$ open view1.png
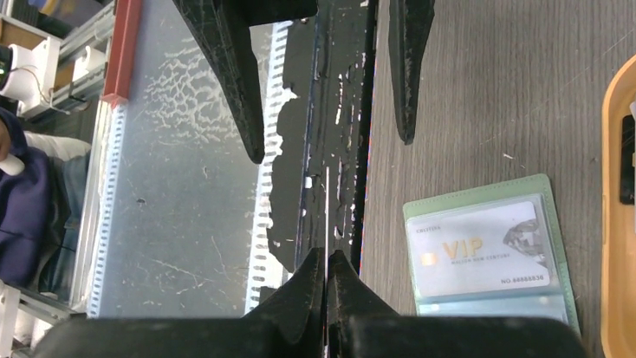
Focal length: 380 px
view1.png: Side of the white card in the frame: right.
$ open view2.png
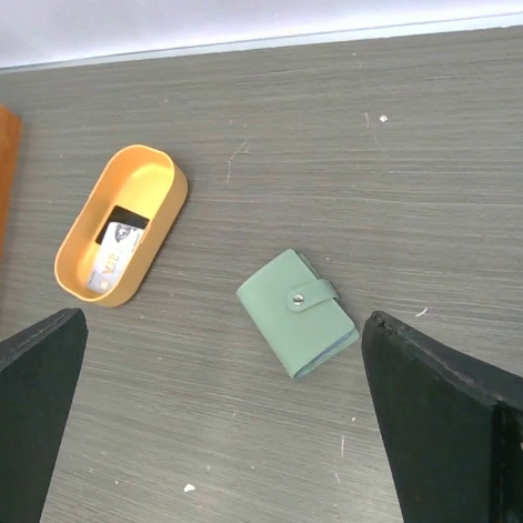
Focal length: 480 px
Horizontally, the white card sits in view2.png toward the left.
